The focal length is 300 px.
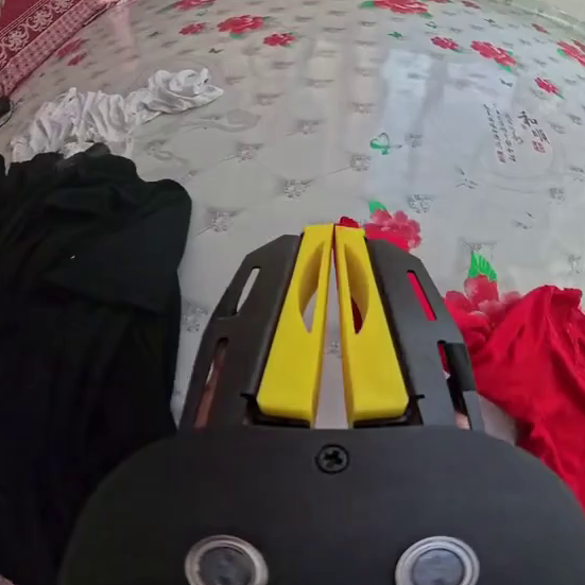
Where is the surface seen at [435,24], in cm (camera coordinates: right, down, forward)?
(47.2, -90.6, 66.0)

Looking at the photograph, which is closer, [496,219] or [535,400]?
[535,400]

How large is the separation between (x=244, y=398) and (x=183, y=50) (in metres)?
1.020

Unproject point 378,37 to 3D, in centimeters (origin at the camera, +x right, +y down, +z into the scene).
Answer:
(23.4, -74.4, 63.6)

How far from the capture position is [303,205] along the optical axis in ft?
1.538

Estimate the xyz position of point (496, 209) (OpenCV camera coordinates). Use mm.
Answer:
(364, -136, 436)

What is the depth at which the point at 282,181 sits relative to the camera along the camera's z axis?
0.489 meters

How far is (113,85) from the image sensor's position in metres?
0.661

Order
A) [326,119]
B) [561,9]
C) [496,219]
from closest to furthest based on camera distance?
[496,219] < [326,119] < [561,9]

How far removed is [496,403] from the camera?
34.8 centimetres

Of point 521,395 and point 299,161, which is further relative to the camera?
point 299,161

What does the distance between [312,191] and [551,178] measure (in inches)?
20.77

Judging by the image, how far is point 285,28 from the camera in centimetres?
68.1

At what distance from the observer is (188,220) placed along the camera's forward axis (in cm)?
46.8

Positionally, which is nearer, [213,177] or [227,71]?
[213,177]

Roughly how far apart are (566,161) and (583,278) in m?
0.314

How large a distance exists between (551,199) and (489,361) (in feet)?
1.268

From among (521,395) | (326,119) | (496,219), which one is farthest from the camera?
(326,119)

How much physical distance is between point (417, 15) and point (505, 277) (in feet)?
3.322

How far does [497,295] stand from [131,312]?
1.719 ft

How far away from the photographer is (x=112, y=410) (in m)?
0.317

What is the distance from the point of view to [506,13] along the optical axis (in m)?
0.718

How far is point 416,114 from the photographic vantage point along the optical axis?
0.519 meters
